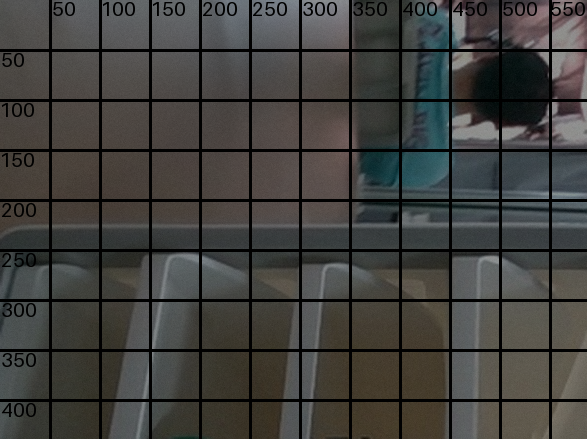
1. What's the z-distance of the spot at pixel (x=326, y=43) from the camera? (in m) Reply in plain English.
It's roughly 1.182 m from the lens.
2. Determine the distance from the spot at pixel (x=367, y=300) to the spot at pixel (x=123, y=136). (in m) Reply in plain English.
About 0.229 m apart.
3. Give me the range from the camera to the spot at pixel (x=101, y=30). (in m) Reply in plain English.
I'd say 0.484 m.
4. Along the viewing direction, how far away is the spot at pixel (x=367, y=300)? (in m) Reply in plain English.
0.354 m or so.
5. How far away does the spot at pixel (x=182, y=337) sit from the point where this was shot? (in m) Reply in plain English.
Estimated at 0.357 m.
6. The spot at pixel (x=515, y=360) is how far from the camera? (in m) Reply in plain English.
Approximately 0.360 m.
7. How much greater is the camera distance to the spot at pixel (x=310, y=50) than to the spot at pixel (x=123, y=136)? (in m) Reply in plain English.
Roughly 0.562 m.
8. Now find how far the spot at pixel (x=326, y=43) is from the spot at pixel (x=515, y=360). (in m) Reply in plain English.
I'd say 0.887 m.
